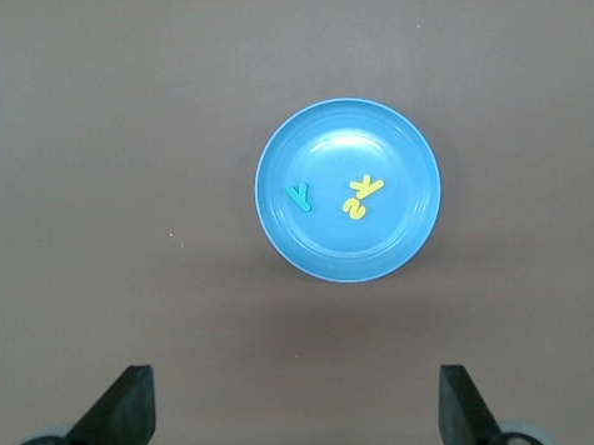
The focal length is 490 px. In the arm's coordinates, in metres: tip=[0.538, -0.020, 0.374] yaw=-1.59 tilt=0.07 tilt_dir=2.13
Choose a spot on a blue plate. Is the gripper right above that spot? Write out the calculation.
Blue plate: pixel (348, 188)
Spot straight below the gripper: (339, 206)
Error right in the picture ≈ 0.010 m
Error up in the picture ≈ 0.020 m
Picture right, in the arm's axes = (cos(yaw), sin(yaw)) = (cos(-1.59), sin(-1.59)) = (-0.019, -1.000)
Picture up, in the arm's axes = (-sin(yaw), cos(yaw)) = (1.000, -0.019)
Move = error right × picture right + error up × picture up = 0.010 × (-0.019, -1.000) + 0.020 × (1.000, -0.019) = (0.020, -0.010) m
Goal = tip + move = (0.538, -0.020) + (0.020, -0.010) = (0.558, -0.030) m
Distance to move = √(0.020² + (-0.010)²) = 0.022 m
Lined up (within 0.02 m)? 0.022 ≥ 0.02, so no
